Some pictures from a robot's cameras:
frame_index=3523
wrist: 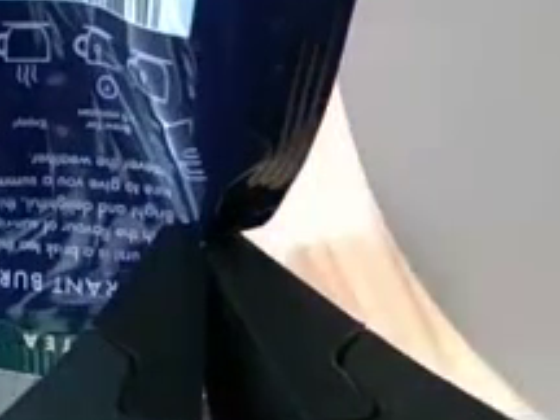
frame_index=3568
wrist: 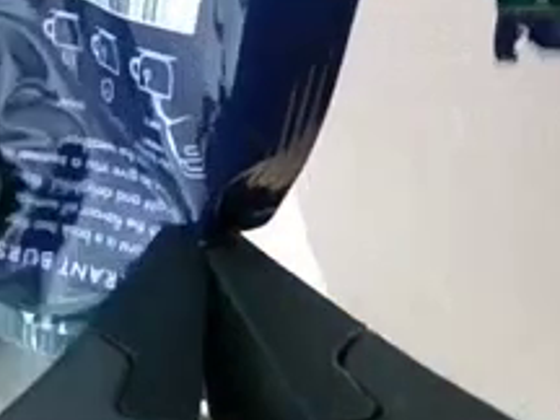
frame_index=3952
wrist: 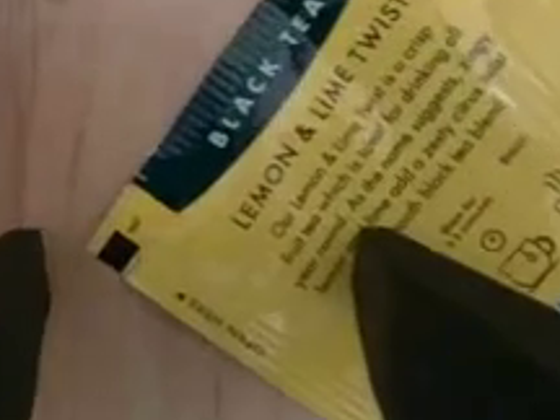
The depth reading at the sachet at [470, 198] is 11 cm.
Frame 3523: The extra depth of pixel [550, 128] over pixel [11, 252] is 20 cm.
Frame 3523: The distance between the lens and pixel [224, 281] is 9 cm.
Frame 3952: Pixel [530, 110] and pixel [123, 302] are 6 cm apart.
